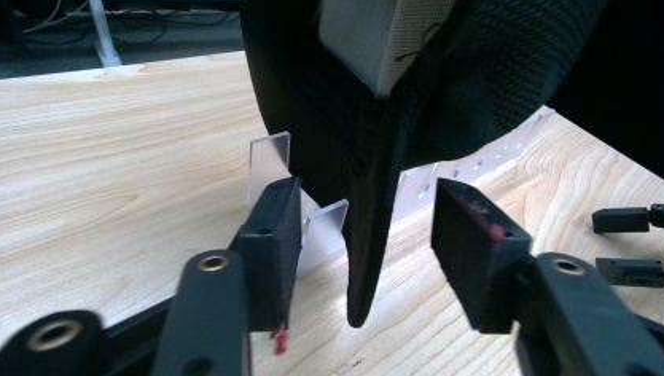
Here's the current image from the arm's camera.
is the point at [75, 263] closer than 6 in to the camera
nope

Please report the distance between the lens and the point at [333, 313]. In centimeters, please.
About 22.0 cm from the camera.

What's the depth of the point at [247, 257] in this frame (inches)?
Estimated at 3.0 in.

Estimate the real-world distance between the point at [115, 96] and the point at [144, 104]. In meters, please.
Estimated: 0.027 m.

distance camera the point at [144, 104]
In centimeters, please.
Maybe 31.8 cm.

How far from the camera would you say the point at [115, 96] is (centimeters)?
31.8 cm.

